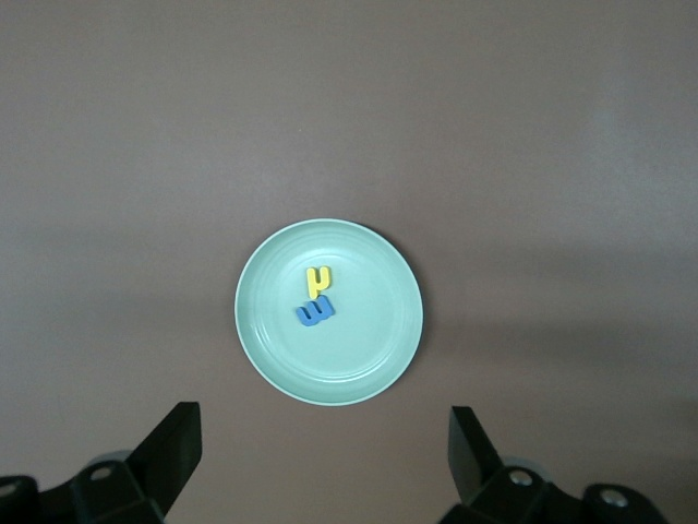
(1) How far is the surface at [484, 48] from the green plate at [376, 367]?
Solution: about 34 cm
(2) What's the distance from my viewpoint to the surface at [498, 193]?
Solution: about 43 cm
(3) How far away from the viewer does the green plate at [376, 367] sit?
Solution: about 46 cm
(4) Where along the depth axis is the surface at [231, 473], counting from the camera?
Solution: about 51 cm
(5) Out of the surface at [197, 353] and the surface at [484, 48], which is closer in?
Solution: the surface at [484, 48]
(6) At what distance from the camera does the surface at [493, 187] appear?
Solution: about 43 cm
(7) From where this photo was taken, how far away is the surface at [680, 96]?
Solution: about 40 cm
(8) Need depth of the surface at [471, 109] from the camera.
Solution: about 42 cm
